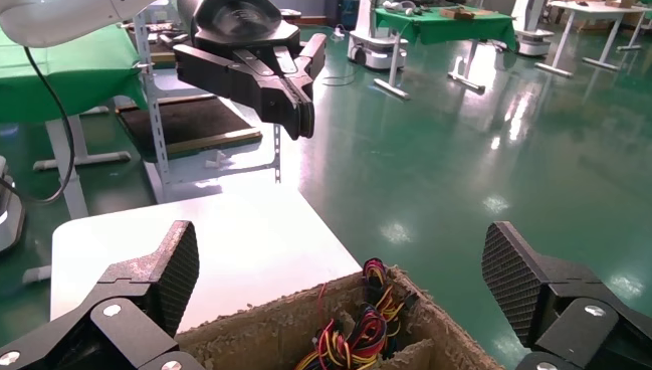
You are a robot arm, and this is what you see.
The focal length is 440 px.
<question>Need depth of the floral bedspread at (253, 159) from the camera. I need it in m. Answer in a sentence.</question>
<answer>I can't see the floral bedspread here.</answer>
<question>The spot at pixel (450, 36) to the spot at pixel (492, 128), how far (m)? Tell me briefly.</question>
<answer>Somewhere around 0.83 m.</answer>
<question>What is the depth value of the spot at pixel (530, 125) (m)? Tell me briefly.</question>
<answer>3.46 m, roughly.</answer>
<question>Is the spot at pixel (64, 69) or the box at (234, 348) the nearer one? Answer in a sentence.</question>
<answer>The box at (234, 348) sits closer.</answer>
